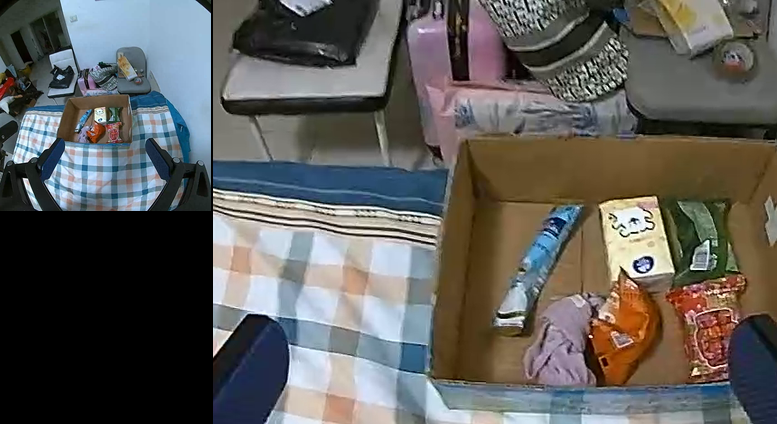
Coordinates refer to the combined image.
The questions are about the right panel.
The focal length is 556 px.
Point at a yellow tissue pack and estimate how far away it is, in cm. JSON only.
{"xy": [634, 242], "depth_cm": 53.4}
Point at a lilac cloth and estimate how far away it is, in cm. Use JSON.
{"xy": [562, 349], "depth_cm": 46.0}
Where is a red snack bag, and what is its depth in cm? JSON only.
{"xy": [709, 326], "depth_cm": 48.2}
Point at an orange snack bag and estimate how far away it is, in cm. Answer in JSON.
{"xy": [623, 333], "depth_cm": 46.5}
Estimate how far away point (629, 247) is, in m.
0.531
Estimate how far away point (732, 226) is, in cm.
57.6
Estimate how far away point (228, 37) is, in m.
2.075
